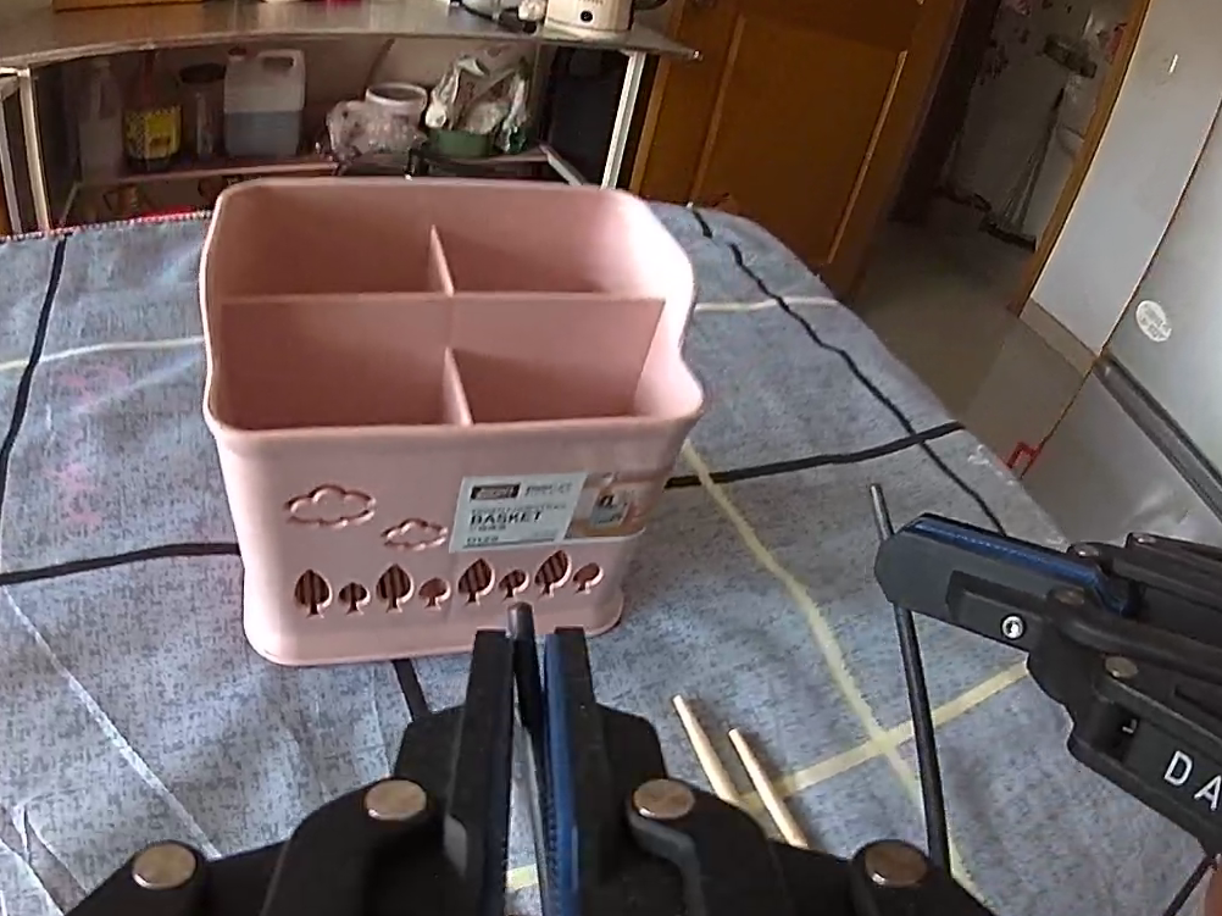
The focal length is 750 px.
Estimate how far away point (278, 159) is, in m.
1.341
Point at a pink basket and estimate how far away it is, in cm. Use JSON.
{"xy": [449, 404], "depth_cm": 24.0}
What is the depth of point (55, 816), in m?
0.189
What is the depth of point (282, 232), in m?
0.242
